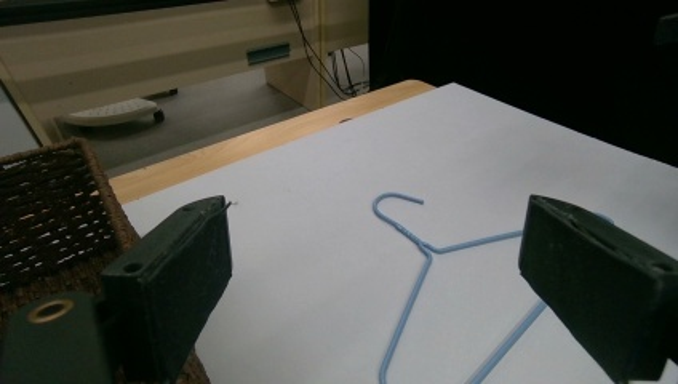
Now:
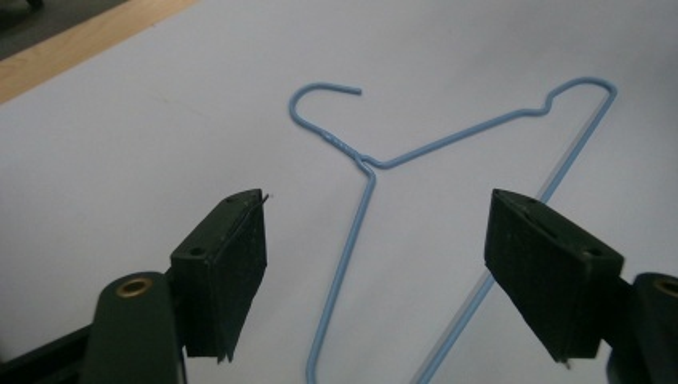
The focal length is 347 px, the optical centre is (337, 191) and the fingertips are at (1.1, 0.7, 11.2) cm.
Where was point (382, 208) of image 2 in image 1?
[437, 278]
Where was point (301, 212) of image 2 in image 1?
[378, 273]
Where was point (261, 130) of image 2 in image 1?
[353, 217]
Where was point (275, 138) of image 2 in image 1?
[362, 224]
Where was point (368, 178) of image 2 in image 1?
[427, 257]
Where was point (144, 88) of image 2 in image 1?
[276, 181]
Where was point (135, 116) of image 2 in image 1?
[269, 197]
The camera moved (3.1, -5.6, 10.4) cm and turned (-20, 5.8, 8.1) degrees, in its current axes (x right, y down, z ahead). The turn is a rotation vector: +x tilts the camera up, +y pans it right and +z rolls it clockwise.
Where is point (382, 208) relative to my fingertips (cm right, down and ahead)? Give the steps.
Match in image 1: (437, 278)
Lens distortion: small
With the camera's turn undone = (437, 278) rotated by (20, -5.8, -8.1) degrees = (401, 143)
Parallax in y = 143 - 208 = -65 px
Pixels from centre = 143 - 191 = -48 px
Depth = (focal length * move down - pixels from centre * move ahead) / parallax = (347 * (-5.6) - (-48) * 10.4) / (-65) = (-1943.2 - (-499.2)) / (-65) = -1444 / (-65) = 22.2 cm
Right of the camera = (x - centre x) * depth / focal length = (382 - 337) * 22.2 / 347 = 2.9 cm
Down from the camera = (y - centre y) * depth / focal length = (208 - 191) * 22.2 / 347 = 1.1 cm
From the fingertips = (right, down, depth) - fingertips = (2.9, 1.1, 22.2) - (1.1, 0.7, 11.2) = (1.8, 0.4, 11.0) cm
Between the fingers? no
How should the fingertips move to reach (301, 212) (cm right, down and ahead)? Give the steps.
Match in image 1: (378, 273)
Lens distortion: small
With the camera's turn undone = (378, 273) rotated by (20, -5.8, -8.1) degrees = (344, 146)
Parallax in y = 146 - 212 = -66 px
Pixels from centre = 146 - 191 = -45 px
Depth = (focal length * move down - pixels from centre * move ahead) / parallax = (347 * (-5.6) - (-45) * 10.4) / (-66) = (-1943.2 - (-468)) / (-66) = -1475.2 / (-66) = 22.4 cm
Right of the camera = (x - centre x) * depth / focal length = (301 - 337) * 22.4 / 347 = -2.3 cm
Down from the camera = (y - centre y) * depth / focal length = (212 - 191) * 22.4 / 347 = 1.4 cm
From the fingertips = (right, down, depth) - fingertips = (-2.3, 1.4, 22.4) - (1.1, 0.7, 11.2) = (-3.4, 0.7, 11.2) cm
Between the fingers? no
